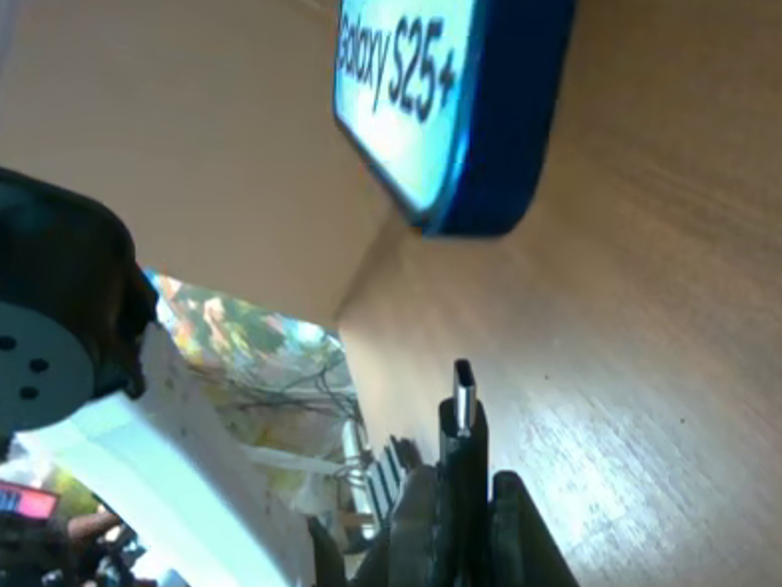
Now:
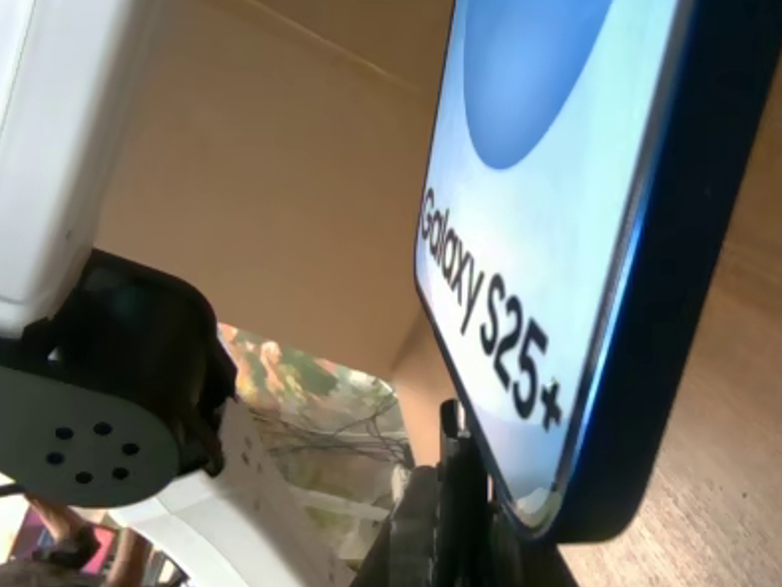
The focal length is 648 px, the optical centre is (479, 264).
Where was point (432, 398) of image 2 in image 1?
[378, 348]
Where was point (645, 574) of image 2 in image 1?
[586, 502]
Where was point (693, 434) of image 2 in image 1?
[634, 365]
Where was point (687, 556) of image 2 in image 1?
[626, 482]
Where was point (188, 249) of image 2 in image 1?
[114, 195]
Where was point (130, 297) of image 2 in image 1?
[28, 219]
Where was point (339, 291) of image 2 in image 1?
[279, 239]
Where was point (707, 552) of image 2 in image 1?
[645, 477]
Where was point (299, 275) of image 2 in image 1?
[236, 222]
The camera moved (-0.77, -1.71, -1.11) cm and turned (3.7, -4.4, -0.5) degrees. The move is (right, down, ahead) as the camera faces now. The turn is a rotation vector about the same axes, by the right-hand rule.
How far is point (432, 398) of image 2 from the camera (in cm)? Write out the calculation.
Match in image 1: (378, 348)
Lens distortion: small
Without the rotation = (378, 348) rotated by (-3.7, 4.4, 0.5) degrees = (427, 389)
Parallax in y = 389 - 398 = -9 px, too small to triangulate
Depth by eye ≈ 80.5 cm
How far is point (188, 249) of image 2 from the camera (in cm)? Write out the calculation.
Match in image 1: (114, 195)
Lens distortion: small
Without the rotation = (114, 195) rotated by (-3.7, 4.4, 0.5) degrees = (179, 236)
Parallax in y = 236 - 249 = -13 px
Pixels from centre = 236 - 264 = -28 px
Depth = (focal length × move down - pixels from centre × move ahead) / parallax = (648 × (-1.71) - (-28) × (-1.11)) / (-13) = (-1108.08 - 31.08) / (-13) = -1139.16 / (-13) = 87.6 cm
